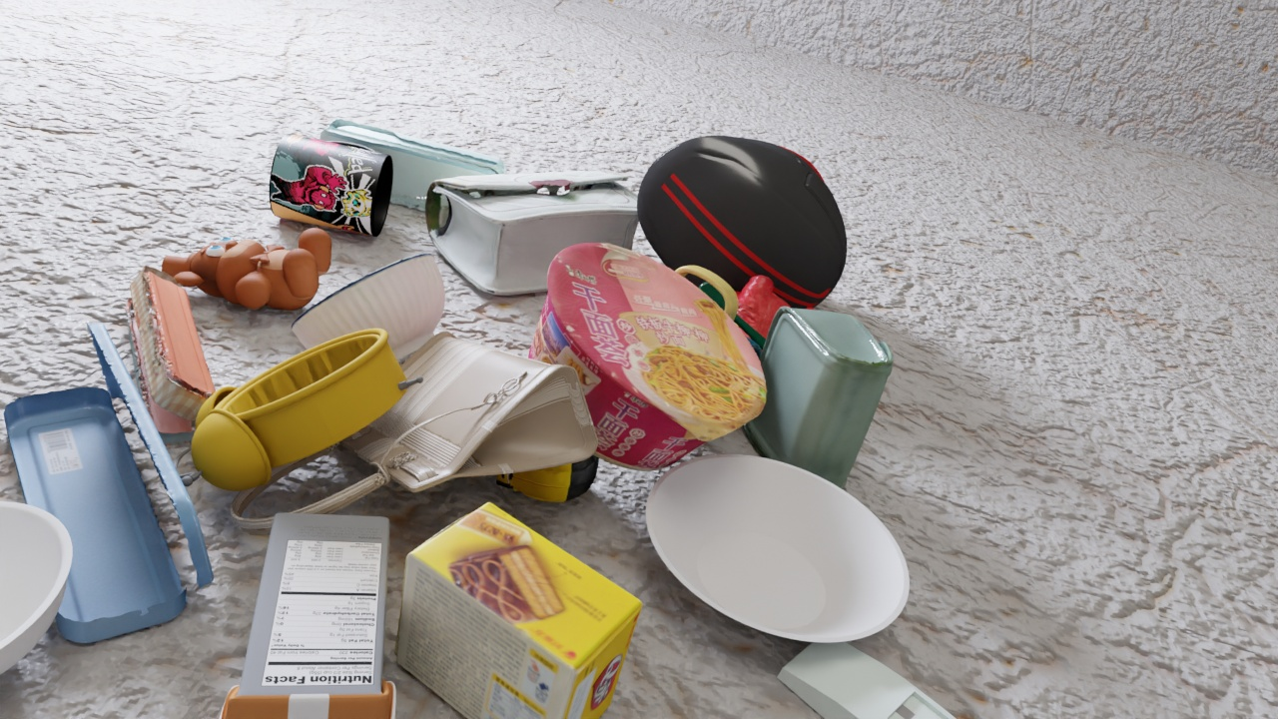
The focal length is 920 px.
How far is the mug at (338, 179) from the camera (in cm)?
91.6
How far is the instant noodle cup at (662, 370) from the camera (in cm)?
65.5
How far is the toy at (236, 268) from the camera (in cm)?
75.3
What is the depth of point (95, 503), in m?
0.479
